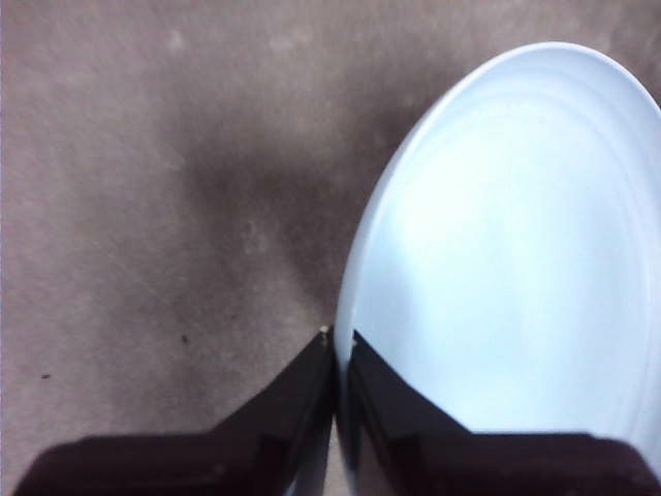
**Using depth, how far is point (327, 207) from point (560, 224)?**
That's roughly 0.138 metres.

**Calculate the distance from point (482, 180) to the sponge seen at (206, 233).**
I can't spot any sponge.

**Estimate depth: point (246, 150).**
0.299 metres from the camera.

